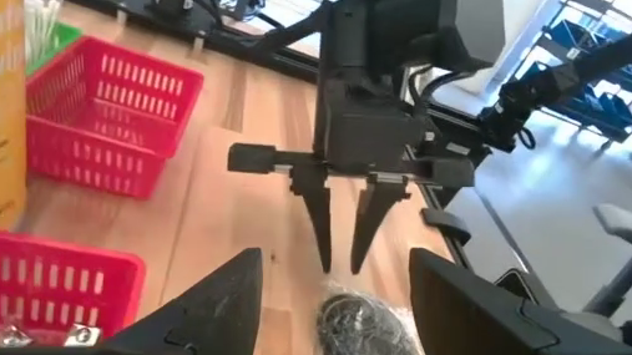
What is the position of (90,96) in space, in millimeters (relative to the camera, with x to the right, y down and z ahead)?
(-220, -79, 389)

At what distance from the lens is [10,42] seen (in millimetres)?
180

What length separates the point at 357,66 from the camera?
28.8 cm

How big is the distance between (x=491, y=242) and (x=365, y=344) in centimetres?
212.1

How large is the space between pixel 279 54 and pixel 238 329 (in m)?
0.623

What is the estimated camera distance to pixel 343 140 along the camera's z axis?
245 mm

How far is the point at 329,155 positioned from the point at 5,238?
17.4 cm

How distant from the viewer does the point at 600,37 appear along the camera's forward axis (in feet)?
12.780

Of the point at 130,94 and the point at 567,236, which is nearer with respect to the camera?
the point at 130,94

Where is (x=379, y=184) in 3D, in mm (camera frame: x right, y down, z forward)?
(46, 6, 297)

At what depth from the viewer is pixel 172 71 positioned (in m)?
0.390

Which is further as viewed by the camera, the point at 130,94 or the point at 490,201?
the point at 490,201

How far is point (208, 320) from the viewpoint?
2.52 inches

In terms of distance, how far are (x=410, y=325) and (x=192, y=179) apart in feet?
0.730

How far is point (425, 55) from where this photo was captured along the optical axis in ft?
0.837

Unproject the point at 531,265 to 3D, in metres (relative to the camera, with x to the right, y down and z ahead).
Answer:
(1.154, 0.476, 2.161)

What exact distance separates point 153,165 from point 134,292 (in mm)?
116

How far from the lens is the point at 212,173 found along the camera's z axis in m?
0.376

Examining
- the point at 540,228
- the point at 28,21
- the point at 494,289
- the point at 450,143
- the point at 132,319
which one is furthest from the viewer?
the point at 540,228

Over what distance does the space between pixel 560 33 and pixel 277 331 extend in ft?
15.141

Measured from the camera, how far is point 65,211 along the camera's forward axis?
0.910 ft

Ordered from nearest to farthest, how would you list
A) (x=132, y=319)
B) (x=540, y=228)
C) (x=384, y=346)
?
1. (x=132, y=319)
2. (x=384, y=346)
3. (x=540, y=228)

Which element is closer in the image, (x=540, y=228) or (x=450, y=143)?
(x=450, y=143)
